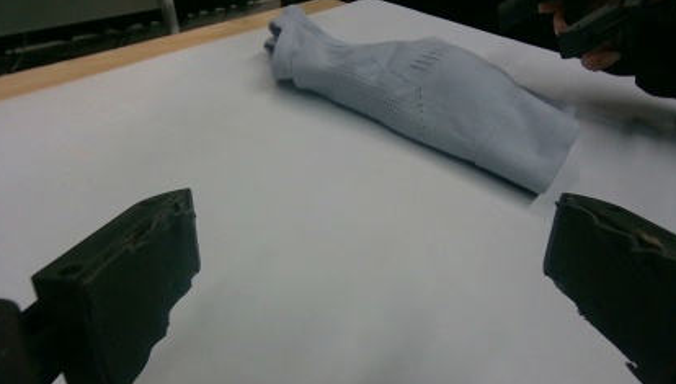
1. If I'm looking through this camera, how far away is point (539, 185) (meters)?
0.266
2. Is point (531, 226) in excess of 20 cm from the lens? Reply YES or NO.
YES
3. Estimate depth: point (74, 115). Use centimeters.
29.4
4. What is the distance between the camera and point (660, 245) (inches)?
2.5
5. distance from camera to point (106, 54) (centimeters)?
42.7
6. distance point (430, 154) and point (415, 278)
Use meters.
0.128
